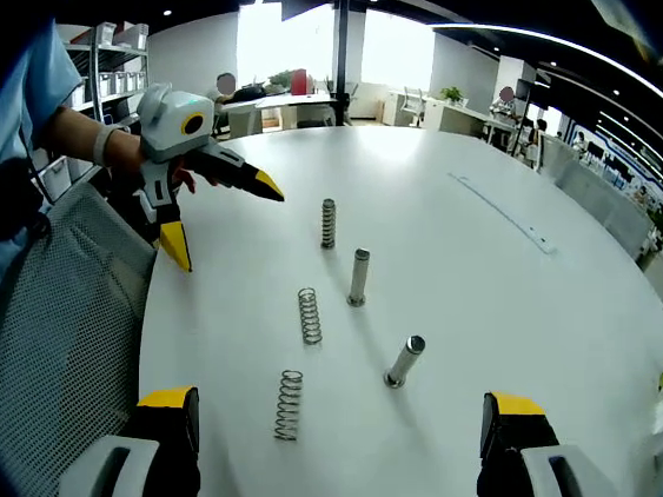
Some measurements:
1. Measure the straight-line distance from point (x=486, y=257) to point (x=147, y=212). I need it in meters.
Approximately 0.397m.
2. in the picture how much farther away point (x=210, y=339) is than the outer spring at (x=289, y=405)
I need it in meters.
Approximately 0.041m.
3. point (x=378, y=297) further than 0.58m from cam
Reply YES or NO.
NO.
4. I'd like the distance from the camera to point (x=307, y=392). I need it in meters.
Approximately 0.161m.
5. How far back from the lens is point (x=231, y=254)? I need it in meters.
Approximately 0.277m.
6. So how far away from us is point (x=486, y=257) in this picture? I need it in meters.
Approximately 0.291m.
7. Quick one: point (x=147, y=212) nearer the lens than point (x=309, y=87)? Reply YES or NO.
YES.
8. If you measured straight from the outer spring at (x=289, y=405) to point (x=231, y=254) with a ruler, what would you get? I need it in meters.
Approximately 0.186m.
